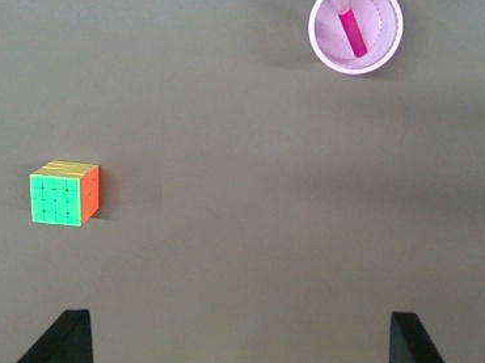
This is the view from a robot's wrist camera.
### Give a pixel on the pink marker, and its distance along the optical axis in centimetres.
(348, 32), 52cm

